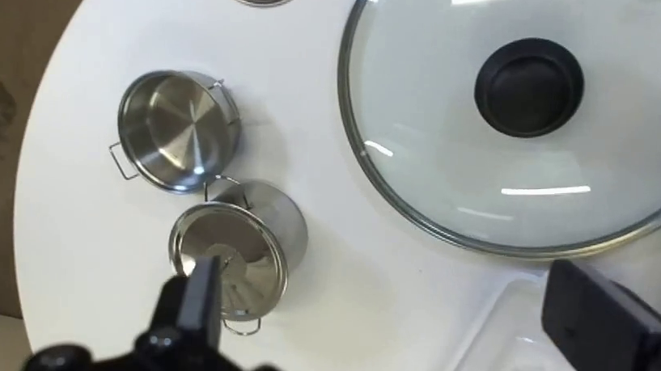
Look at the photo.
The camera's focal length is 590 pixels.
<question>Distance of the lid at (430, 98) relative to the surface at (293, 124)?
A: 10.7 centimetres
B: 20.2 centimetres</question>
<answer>A: 10.7 centimetres</answer>
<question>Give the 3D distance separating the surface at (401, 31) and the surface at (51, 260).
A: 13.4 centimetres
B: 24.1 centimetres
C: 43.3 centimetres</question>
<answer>C: 43.3 centimetres</answer>
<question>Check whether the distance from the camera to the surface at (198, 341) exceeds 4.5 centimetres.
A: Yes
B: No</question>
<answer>A: Yes</answer>
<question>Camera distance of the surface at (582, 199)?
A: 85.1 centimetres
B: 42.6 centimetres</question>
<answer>B: 42.6 centimetres</answer>
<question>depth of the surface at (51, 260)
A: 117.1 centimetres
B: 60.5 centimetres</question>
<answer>B: 60.5 centimetres</answer>
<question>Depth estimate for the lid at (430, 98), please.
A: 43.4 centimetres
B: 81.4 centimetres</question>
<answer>A: 43.4 centimetres</answer>
